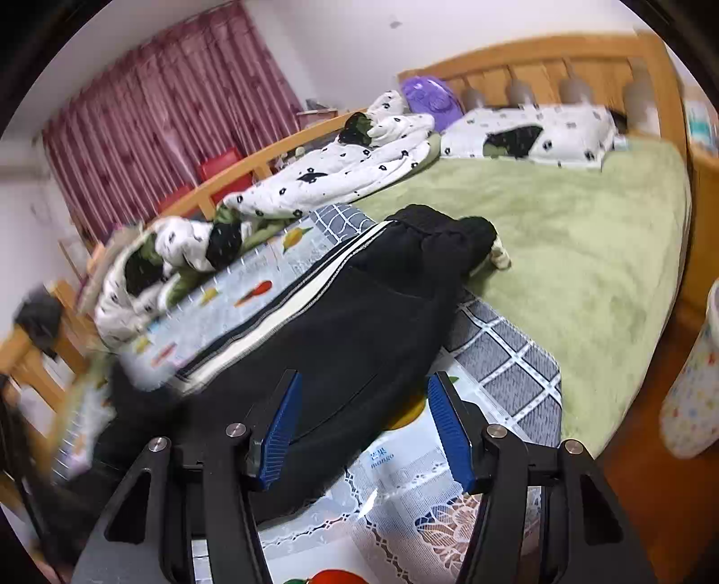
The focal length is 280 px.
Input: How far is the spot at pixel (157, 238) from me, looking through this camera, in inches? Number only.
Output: 23.3
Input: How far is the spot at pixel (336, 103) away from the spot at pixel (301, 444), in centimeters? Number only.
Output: 240.0
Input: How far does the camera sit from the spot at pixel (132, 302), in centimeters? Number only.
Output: 62.0
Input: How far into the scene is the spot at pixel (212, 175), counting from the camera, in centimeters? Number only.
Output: 179.4
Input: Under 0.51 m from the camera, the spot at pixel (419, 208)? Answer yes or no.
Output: yes
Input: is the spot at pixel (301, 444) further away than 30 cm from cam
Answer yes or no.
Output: no
